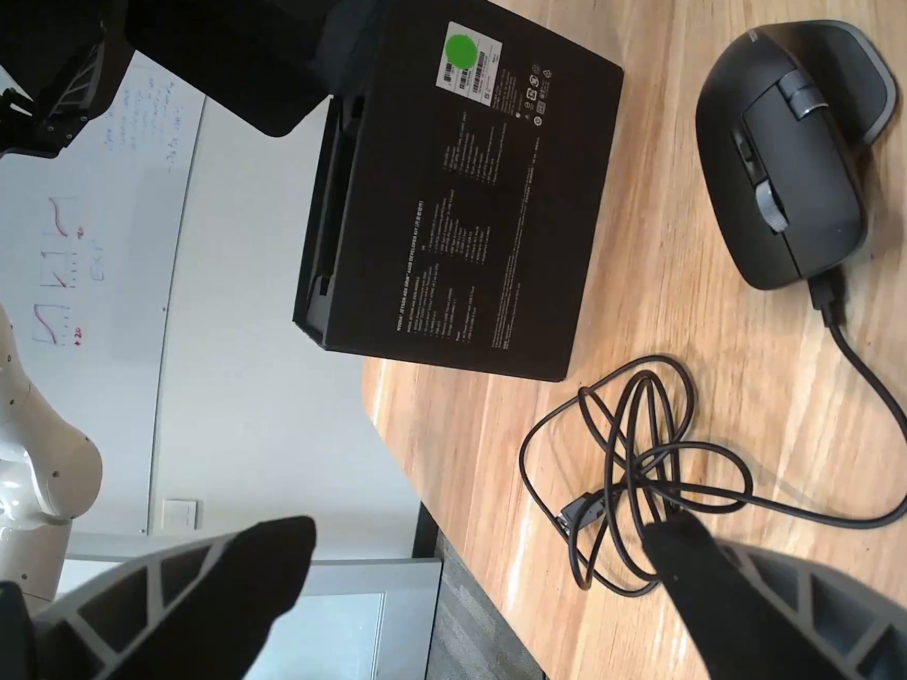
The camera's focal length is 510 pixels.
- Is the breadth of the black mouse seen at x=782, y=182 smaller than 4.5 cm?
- No
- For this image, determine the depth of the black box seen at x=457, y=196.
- Close to 28 cm.
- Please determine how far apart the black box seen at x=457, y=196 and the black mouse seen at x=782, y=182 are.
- It comes to 17 cm.
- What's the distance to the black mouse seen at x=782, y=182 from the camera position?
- Depth: 17 cm.
